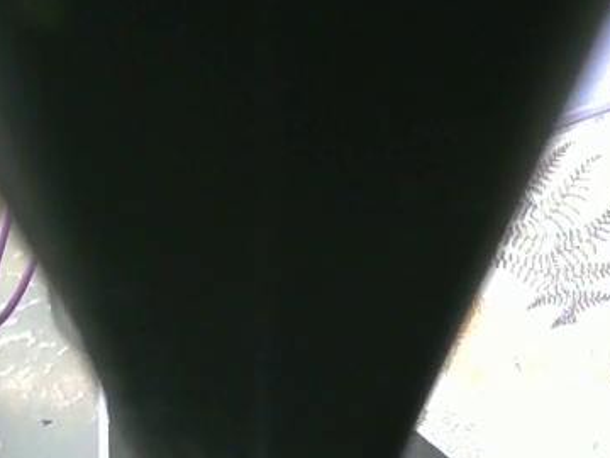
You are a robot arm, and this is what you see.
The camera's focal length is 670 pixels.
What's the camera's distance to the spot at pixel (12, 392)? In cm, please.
53.6

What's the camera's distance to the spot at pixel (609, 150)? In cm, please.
43.6

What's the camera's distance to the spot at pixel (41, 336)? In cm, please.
54.5

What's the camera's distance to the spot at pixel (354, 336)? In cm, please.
4.0

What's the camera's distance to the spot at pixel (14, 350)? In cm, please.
55.0

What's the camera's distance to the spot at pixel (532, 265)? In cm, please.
42.7

